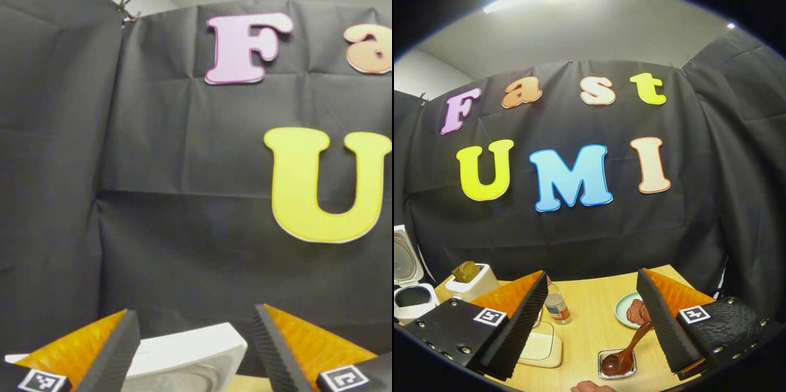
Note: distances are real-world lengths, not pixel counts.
the point at (x=55, y=202) to the point at (x=101, y=246) straight line: 229 mm
camera depth of the point at (x=214, y=41): 770 mm
the point at (x=55, y=202)/the point at (x=136, y=147) farther from lens: The point at (x=136, y=147)
the point at (x=279, y=153) → the point at (x=222, y=341) length: 568 mm
proximity winner the point at (x=222, y=341) vs the point at (x=359, y=100): The point at (x=222, y=341)
